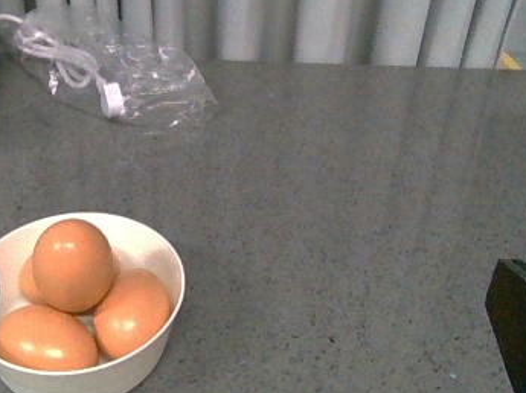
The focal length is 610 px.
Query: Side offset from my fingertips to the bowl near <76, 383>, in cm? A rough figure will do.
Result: Roughly 6 cm left.
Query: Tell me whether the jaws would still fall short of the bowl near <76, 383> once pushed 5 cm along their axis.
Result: Yes.
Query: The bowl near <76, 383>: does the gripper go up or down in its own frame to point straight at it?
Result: The gripper should go down.
